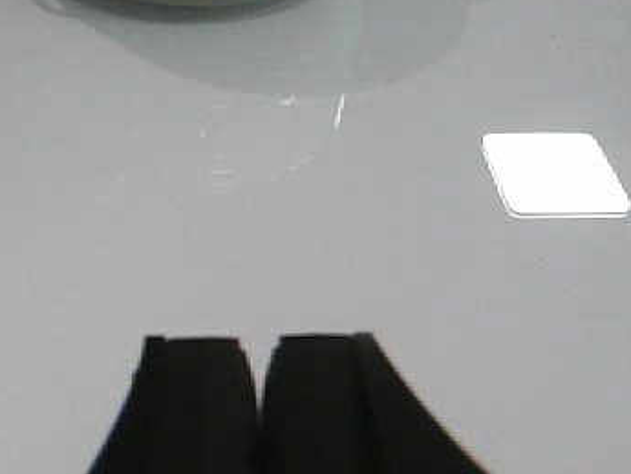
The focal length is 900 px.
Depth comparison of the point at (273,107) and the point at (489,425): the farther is the point at (273,107).
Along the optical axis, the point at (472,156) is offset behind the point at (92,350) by 123 millimeters.
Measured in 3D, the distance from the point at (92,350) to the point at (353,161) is 181 millimeters.
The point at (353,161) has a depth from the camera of 486 millimeters.
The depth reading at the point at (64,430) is 352 millimeters.
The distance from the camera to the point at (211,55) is 556 millimeters.
